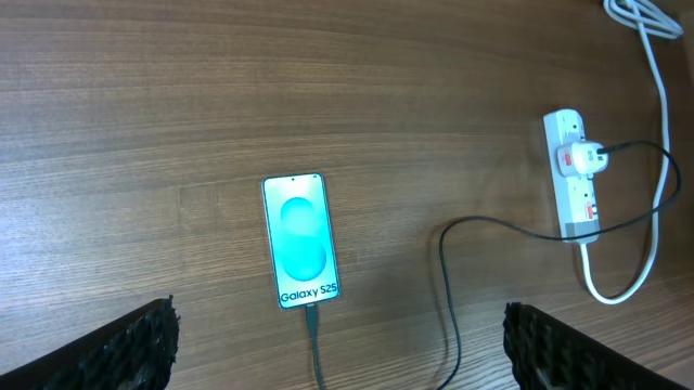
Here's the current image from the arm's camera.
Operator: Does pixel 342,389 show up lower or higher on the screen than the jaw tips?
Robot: lower
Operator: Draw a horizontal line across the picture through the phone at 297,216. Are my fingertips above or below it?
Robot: below
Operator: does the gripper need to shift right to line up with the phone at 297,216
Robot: no
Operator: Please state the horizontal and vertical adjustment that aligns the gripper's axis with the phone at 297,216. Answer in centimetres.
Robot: left: 5.7, down: 12.4
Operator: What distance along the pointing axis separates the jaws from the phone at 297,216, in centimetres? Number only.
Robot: 27.7
